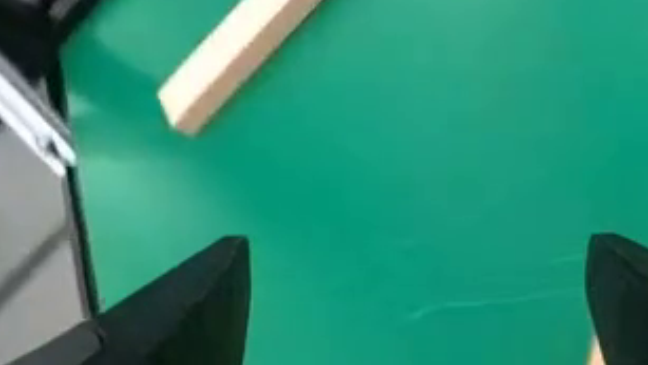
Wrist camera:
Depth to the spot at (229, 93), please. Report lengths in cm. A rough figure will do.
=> That's 33 centimetres.
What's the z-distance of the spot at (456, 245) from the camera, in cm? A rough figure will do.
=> About 23 centimetres.
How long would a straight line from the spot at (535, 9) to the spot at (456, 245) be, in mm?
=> 92 millimetres or so.
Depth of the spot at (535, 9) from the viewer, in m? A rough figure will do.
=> That's 0.25 metres.
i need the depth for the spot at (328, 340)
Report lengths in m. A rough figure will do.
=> 0.25 metres from the camera.
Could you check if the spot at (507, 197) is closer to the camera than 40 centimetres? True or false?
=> True
